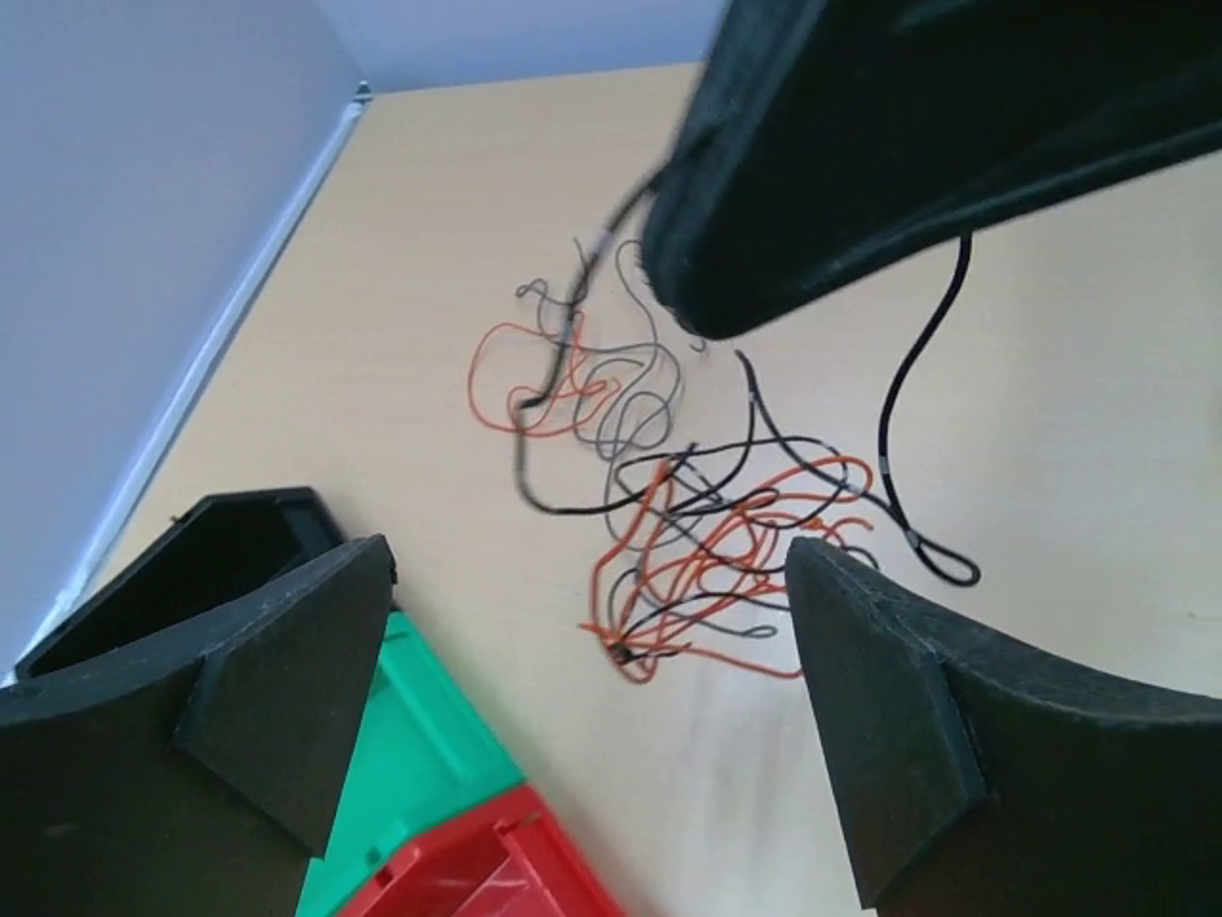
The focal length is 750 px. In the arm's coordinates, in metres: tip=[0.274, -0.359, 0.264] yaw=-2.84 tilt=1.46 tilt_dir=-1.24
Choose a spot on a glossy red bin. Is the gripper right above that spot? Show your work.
Glossy red bin: pixel (499, 860)
Going straight down, the gripper lands at: (766, 771)
Gap right in the image ≈ -0.125 m
Gap up in the image ≈ -0.034 m
Image right, in the arm's axes = (cos(yaw), sin(yaw)) = (cos(-2.84), sin(-2.84)) = (-0.955, -0.297)
Image up, in the arm's axes = (-sin(yaw), cos(yaw)) = (0.297, -0.955)
Move = gap right × image right + gap up × image up = -0.125 × (-0.955, -0.297) + (-0.034) × (0.297, -0.955) = (0.109, 0.070) m
Goal = tip + move = (0.274, -0.359) + (0.109, 0.070) = (0.383, -0.289) m
Distance to move = √(0.109² + 0.070²) = 0.130 m
Lined up (within 0.02 m)? 0.130 ≥ 0.02, so no
